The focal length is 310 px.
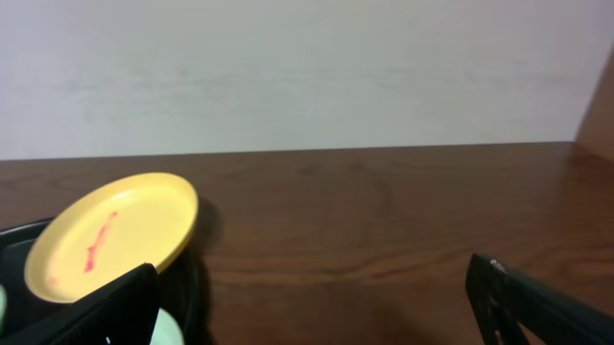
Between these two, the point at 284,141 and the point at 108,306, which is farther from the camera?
the point at 284,141

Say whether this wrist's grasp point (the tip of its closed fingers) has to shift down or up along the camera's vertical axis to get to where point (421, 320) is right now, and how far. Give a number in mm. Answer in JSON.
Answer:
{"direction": "down", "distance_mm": 102}

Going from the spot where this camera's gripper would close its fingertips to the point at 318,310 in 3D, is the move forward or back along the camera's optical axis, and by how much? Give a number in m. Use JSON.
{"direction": "forward", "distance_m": 0.202}

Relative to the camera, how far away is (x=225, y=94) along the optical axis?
1.875ft

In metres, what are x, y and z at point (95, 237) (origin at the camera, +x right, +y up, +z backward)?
(-0.247, -0.078, -0.365)

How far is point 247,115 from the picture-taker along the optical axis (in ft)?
1.943

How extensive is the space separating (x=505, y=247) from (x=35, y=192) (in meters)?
0.693

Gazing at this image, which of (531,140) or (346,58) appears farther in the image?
(531,140)

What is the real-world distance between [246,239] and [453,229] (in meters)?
0.264

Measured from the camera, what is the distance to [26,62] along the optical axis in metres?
0.535

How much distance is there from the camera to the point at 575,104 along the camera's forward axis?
0.597 metres

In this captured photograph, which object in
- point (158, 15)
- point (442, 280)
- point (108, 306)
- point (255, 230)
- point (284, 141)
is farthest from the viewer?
point (284, 141)

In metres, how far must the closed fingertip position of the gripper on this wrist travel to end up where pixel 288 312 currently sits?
0.225

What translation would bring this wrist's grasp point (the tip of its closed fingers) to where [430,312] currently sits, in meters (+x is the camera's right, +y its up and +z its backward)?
(0.119, -0.098, -0.196)

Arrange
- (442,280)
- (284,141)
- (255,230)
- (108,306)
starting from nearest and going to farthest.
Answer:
(108,306)
(442,280)
(255,230)
(284,141)

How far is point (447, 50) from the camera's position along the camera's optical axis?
0.548 metres

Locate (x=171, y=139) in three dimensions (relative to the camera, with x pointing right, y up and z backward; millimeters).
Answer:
(-261, 62, -610)

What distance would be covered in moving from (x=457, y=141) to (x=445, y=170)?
12.8cm

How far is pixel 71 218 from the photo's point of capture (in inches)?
14.82

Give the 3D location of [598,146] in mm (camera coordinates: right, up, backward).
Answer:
(552, 47, -579)

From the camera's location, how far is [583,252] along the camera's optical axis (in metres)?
0.355

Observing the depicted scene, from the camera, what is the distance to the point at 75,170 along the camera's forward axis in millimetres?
570

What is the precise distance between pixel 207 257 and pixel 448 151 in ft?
1.582

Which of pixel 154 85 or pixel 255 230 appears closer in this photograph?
pixel 255 230

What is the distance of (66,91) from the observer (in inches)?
22.00

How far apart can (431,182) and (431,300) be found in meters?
0.240

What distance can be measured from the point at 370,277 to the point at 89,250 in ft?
1.035
